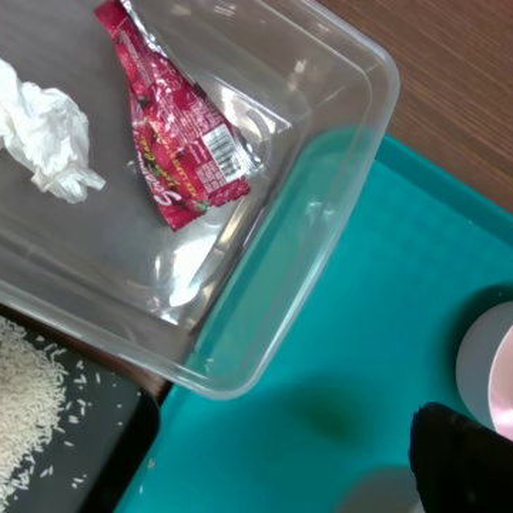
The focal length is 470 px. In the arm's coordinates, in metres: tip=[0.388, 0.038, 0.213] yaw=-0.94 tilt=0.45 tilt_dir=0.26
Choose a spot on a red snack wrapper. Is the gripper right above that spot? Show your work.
Red snack wrapper: at (198, 161)
Where the gripper would land: (134, 295)
Offset right in the picture ≈ 0.038 m
Offset up in the picture ≈ 0.085 m
Picture right, in the arm's axes = (cos(yaw), sin(yaw)) = (cos(-0.94), sin(-0.94)) = (0.590, -0.808)
Picture up, in the arm's axes = (-sin(yaw), cos(yaw)) = (0.808, 0.590)
Move = offset right * picture right + offset up * picture up = 0.038 * (0.590, -0.808) + 0.085 * (0.808, 0.590) = (0.091, 0.019) m
Target = tip + move = (0.388, 0.038) + (0.091, 0.019) = (0.479, 0.057) m
Distance to move = sqrt(0.091^2 + 0.019^2) = 0.093 m
Lined up (within 0.02 m)? 0.093 >= 0.02, so no
